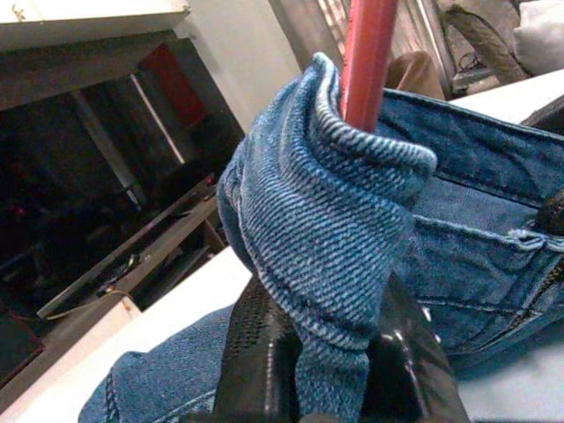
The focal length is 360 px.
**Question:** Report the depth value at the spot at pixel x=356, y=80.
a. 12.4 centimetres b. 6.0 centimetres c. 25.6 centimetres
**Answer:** b. 6.0 centimetres

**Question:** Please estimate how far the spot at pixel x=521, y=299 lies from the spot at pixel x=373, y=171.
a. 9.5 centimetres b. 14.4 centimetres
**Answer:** b. 14.4 centimetres

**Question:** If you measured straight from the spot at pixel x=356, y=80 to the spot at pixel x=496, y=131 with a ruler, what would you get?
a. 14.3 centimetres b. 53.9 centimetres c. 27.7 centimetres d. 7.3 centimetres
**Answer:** a. 14.3 centimetres

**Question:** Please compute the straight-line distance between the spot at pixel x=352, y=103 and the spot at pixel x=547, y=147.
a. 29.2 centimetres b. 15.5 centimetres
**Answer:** b. 15.5 centimetres

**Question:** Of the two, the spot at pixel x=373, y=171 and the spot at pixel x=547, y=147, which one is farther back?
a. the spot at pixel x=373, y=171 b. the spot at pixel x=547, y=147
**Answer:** b. the spot at pixel x=547, y=147

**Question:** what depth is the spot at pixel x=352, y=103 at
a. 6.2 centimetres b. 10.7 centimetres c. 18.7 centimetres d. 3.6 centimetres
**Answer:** a. 6.2 centimetres

